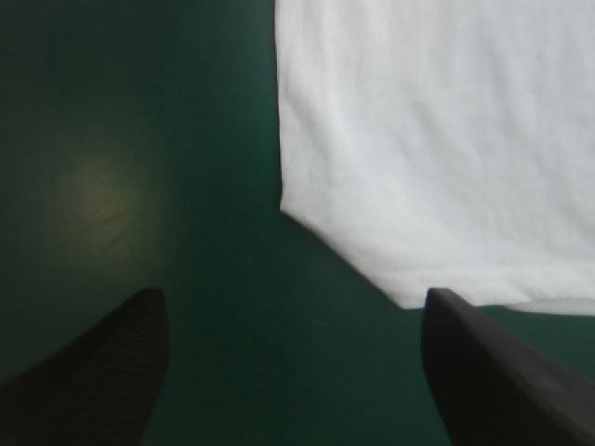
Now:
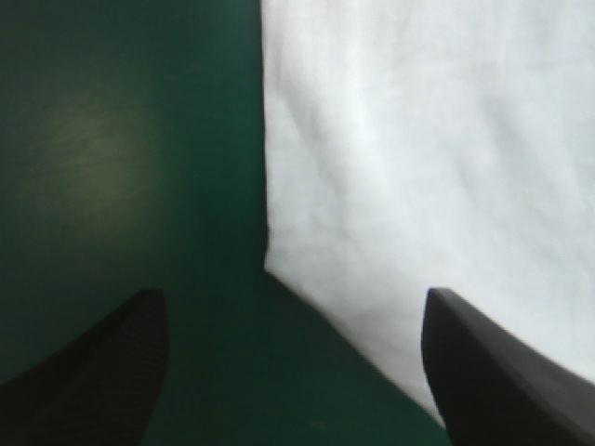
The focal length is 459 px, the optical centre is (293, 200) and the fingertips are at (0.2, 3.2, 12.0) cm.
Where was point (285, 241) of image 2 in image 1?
[293, 188]
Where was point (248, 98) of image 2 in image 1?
[268, 104]
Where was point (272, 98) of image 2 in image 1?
[283, 103]
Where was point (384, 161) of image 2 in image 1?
[353, 138]
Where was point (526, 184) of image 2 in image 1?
[443, 153]
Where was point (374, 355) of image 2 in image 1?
[351, 259]
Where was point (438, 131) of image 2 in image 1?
[385, 122]
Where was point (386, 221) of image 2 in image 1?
[356, 174]
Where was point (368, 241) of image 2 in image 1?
[346, 186]
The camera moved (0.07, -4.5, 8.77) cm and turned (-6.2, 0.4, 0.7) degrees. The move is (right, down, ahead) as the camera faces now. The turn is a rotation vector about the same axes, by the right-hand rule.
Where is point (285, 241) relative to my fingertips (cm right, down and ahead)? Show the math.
Match in image 1: (293, 188)
Lens distortion: small
Without the rotation = (293, 188) rotated by (6.2, -0.4, -0.7) degrees = (289, 138)
Disparity in y = 138 - 241 = -103 px
Pixels from centre = 138 - 200 = -62 px
Depth = (focal length * move down - pixels from centre * move ahead) / disparity = (459 * (-4.5) - (-62) * 8.77) / (-103) = (-2065.5 - (-543.74)) / (-103) = -1521.76 / (-103) = 14.8 cm
Right of the camera = (x - centre x) * depth / focal length = (285 - 293) * 14.8 / 459 = -0.3 cm
Down from the camera = (y - centre y) * depth / focal length = (241 - 200) * 14.8 / 459 = 1.3 cm
From the fingertips = (right, down, depth) - fingertips = (-0.3, 1.3, 14.8) - (0.2, 3.2, 12.0) = (-0.5, -1.9, 2.8) cm
Between the fingers? no
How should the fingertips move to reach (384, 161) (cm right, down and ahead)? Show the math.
Match in image 1: (353, 138)
Lens distortion: small
Without the rotation = (353, 138) rotated by (6.2, -0.4, -0.7) degrees = (350, 86)
Disparity in y = 86 - 161 = -75 px
Pixels from centre = 86 - 200 = -114 px
Depth = (focal length * move down - pixels from centre * move ahead) / disparity = (459 * (-4.5) - (-114) * 8.77) / (-75) = (-2065.5 - (-999.78)) / (-75) = -1065.72 / (-75) = 14.2 cm
Right of the camera = (x - centre x) * depth / focal length = (384 - 293) * 14.2 / 459 = 2.8 cm
Down from the camera = (y - centre y) * depth / focal length = (161 - 200) * 14.2 / 459 = -1.2 cm
From the fingertips = (right, down, depth) - fingertips = (2.8, -1.2, 14.2) - (0.2, 3.2, 12.0) = (2.6, -4.4, 2.2) cm
Between the fingers? no
